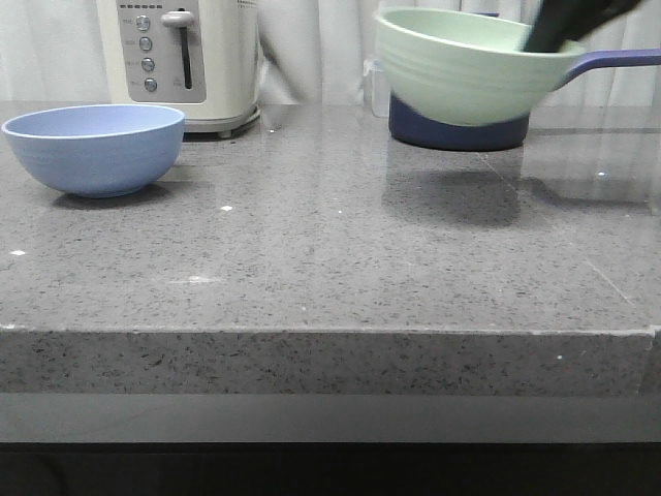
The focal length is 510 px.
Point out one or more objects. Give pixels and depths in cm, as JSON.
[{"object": "white curtain", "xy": [52, 51], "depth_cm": 79.9}, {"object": "cream white toaster", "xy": [197, 60], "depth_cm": 54.4}]
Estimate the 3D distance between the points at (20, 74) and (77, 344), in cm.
75.5
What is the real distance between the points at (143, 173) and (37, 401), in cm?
17.9
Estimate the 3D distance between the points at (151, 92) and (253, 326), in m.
0.41
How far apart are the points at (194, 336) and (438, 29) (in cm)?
30.2
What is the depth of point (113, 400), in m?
0.28
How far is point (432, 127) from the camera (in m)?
0.54
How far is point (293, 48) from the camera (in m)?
0.83
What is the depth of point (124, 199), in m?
0.41
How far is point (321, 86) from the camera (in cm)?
83.5
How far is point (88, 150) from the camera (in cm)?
35.6
